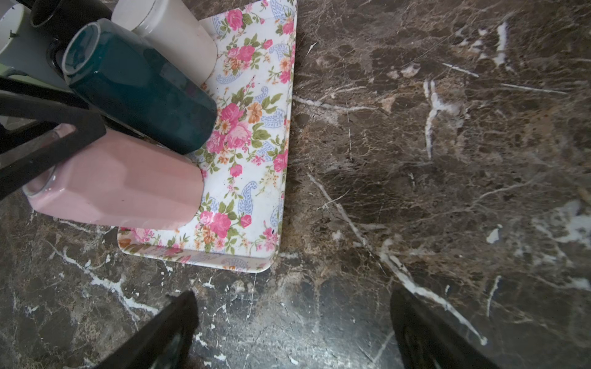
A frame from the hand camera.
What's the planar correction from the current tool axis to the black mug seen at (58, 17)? left by 29.3 cm, then up by 14.5 cm
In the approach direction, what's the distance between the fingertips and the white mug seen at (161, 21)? approximately 19.6 cm
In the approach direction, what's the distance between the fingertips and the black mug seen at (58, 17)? approximately 26.0 cm
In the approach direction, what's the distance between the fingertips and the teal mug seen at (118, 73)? approximately 12.5 cm
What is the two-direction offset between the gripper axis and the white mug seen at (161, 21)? left by 13.3 cm, then up by 13.1 cm
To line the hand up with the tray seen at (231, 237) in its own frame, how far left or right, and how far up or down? left by 6.5 cm, then down by 5.7 cm
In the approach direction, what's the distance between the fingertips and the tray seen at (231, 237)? approximately 10.7 cm
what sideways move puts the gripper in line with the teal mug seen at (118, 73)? left by 14.0 cm
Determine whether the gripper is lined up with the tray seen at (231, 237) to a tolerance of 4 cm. no
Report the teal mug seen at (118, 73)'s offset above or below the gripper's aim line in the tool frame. up by 8.7 cm
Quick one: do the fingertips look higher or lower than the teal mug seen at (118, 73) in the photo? lower
